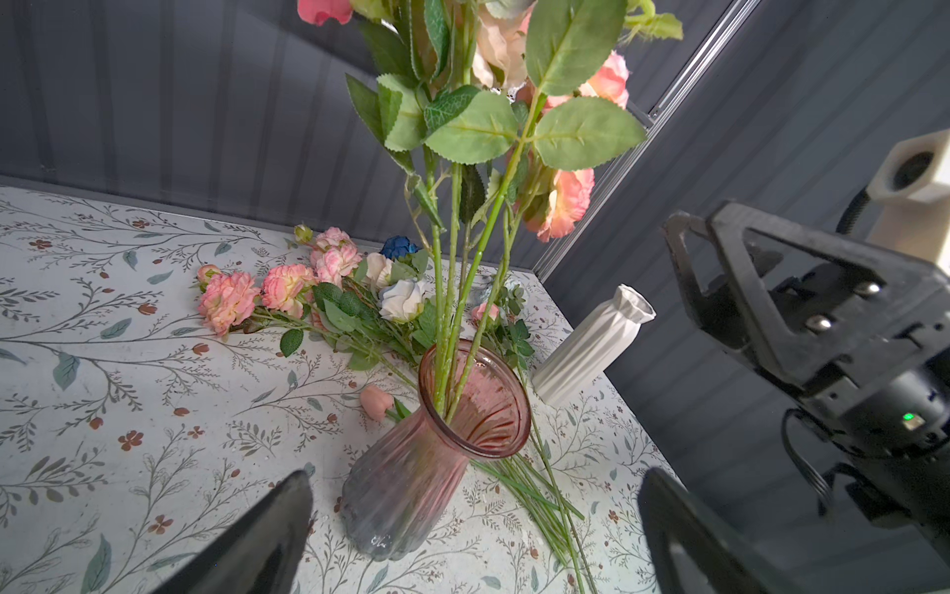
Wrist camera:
(1) Which direction, right or left as seen by the camera, moves the pink rose at [225, 306] horizontally farther from the white ribbed vase?
Solution: left
(2) To slide the white ribbed vase away from the pink rose at [225, 306], which way do I push it, left or right, from the camera's view?
Solution: right
